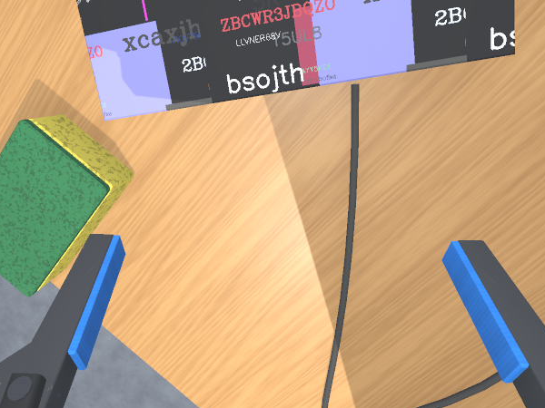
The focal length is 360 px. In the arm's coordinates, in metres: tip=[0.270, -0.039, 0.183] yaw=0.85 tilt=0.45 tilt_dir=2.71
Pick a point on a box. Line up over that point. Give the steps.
Box: at (282, 4)
Where the gripper would land: (292, 159)
Gap right in the image: about -0.006 m
Gap up in the image: about 0.085 m
Image right, in the arm's axes = (cos(yaw), sin(yaw)) = (cos(0.85), sin(0.85)) = (0.660, 0.751)
Image up, in the arm's axes = (-sin(yaw), cos(yaw)) = (-0.751, 0.660)
Move = gap right * image right + gap up * image up = -0.006 * (0.660, 0.751) + 0.085 * (-0.751, 0.660) = (-0.068, 0.052) m
New position = tip + move = (0.270, -0.039) + (-0.068, 0.052) = (0.202, 0.013) m
Length of the move = sqrt((-0.068)^2 + 0.052^2) = 0.086 m
Lined up before the move (within 0.02 m)? 0.086 >= 0.02, so no
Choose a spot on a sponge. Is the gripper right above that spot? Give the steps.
Sponge: at (42, 201)
Where the gripper would land: (292, 159)
Gap right in the image: about -0.152 m
Gap up in the image: about -0.023 m
Image right, in the arm's axes = (cos(yaw), sin(yaw)) = (cos(0.85), sin(0.85)) = (0.660, 0.751)
Image up, in the arm's axes = (-sin(yaw), cos(yaw)) = (-0.751, 0.660)
Move = gap right * image right + gap up * image up = -0.152 * (0.660, 0.751) + (-0.023) * (-0.751, 0.660) = (-0.083, -0.129) m
New position = tip + move = (0.270, -0.039) + (-0.083, -0.129) = (0.187, -0.168) m
Length of the move = sqrt((-0.083)^2 + (-0.129)^2) = 0.153 m
Lined up (within 0.02 m)? 0.153 >= 0.02, so no
